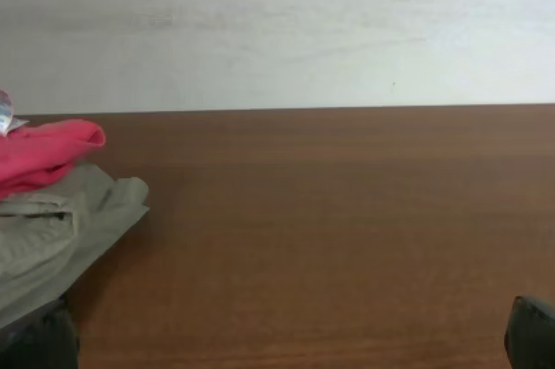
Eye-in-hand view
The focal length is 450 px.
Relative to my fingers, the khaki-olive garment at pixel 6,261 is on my left.
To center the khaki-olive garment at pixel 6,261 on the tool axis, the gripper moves 0.177 metres to the left and 0.100 metres down.
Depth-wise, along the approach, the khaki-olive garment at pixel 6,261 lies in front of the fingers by 0.146 metres.
